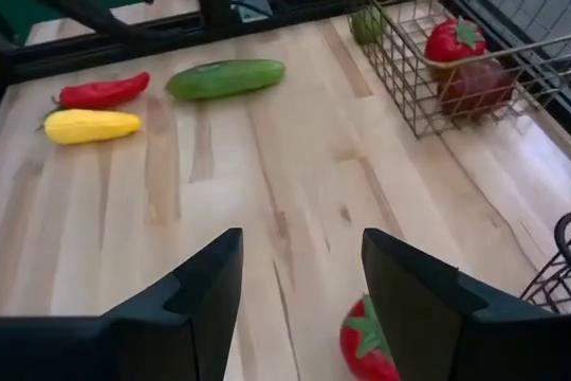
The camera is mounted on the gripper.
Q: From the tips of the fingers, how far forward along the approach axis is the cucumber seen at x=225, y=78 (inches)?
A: 15.1 in more.
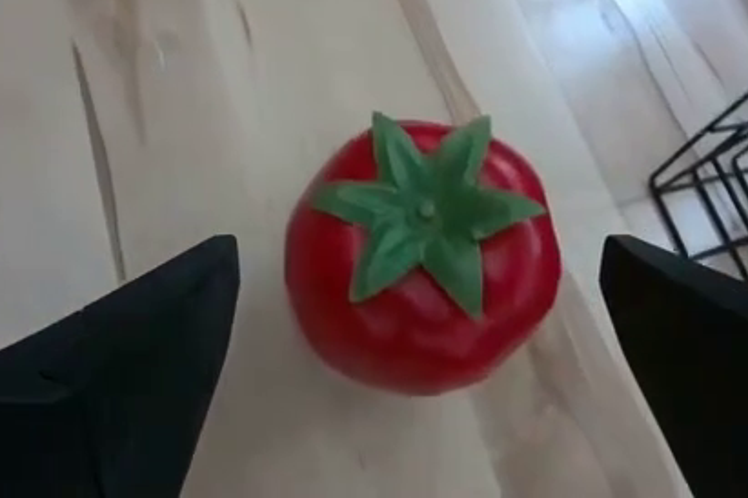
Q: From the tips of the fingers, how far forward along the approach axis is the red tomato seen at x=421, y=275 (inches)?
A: 0.5 in more.
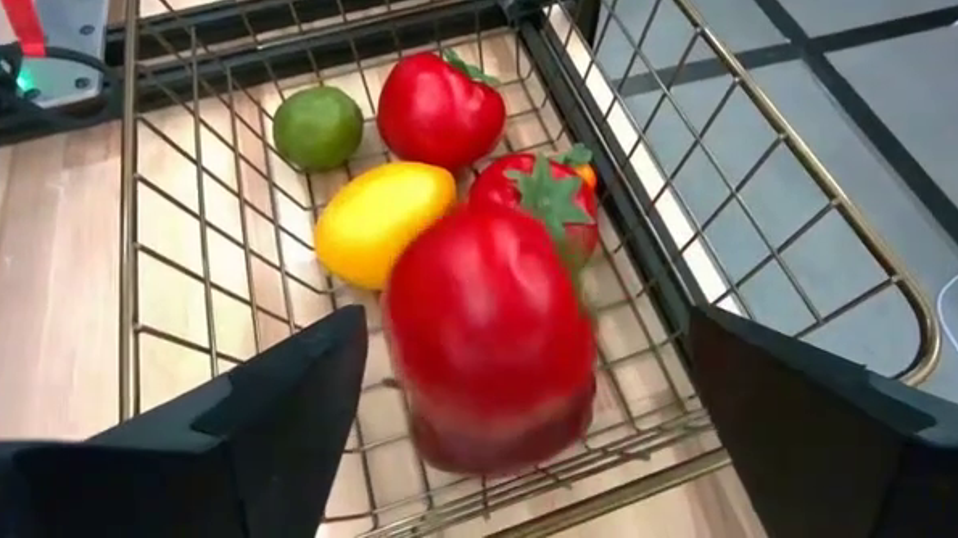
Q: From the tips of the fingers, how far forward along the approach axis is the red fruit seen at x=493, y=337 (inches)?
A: 2.3 in more.
